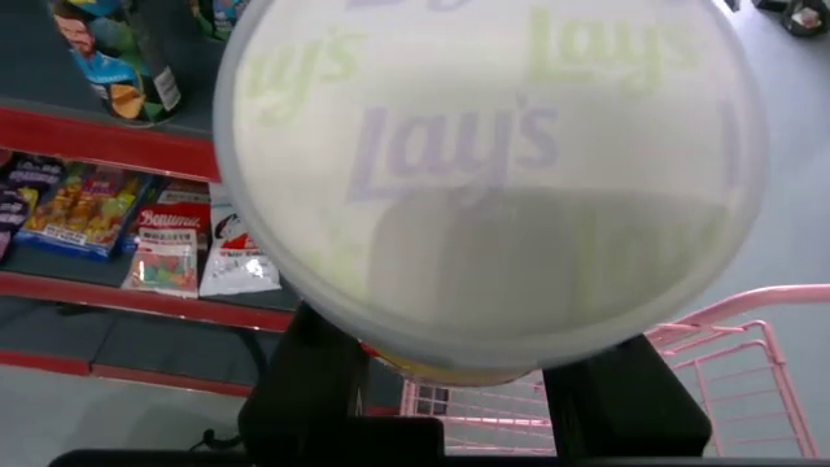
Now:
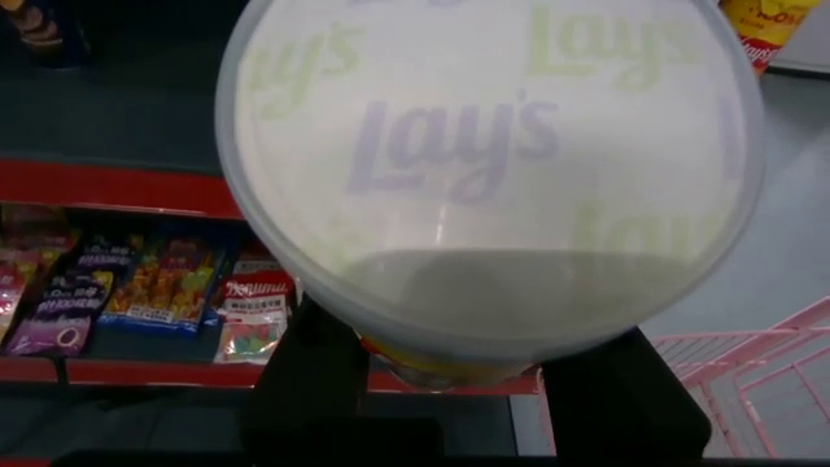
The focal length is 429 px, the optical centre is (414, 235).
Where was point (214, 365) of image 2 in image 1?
[122, 290]
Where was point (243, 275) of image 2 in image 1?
[163, 205]
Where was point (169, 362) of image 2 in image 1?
[79, 282]
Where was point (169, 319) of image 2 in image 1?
[82, 242]
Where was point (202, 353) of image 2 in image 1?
[112, 277]
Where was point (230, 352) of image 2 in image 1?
[138, 279]
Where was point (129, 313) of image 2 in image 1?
[44, 232]
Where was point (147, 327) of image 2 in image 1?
[61, 247]
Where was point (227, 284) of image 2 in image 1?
[143, 213]
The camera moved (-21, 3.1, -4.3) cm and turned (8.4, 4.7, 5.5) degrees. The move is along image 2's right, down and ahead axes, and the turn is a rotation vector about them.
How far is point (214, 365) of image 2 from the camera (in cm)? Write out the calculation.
Same point in image 1: (122, 290)
Lens distortion: small
With the camera's turn undone = (122, 290) rotated by (-8.4, -4.7, -5.5) degrees = (66, 394)
Disparity in x = 66 − 214 = -148 px
Pixels from centre = 66 − 414 = -348 px
Depth = (focal length × move right − pixels from centre × move ahead) / disparity = (429 × (-21) − (-348) × (-4.3)) / (-148) = (-9009 − 1496.4) / (-148) = -10505.4 / (-148) = 71.0 cm
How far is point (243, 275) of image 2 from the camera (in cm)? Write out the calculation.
Same point in image 1: (163, 205)
Lens distortion: small
With the camera's turn undone = (163, 205) rotated by (-8.4, -4.7, -5.5) degrees = (113, 295)
Disparity in x = 113 − 243 = -130 px
Pixels from centre = 113 − 414 = -301 px
Depth = (focal length × move right − pixels from centre × move ahead) / disparity = (429 × (-21) − (-301) × (-4.3)) / (-130) = (-9009 − 1294.3) / (-130) = -10303.3 / (-130) = 79.3 cm
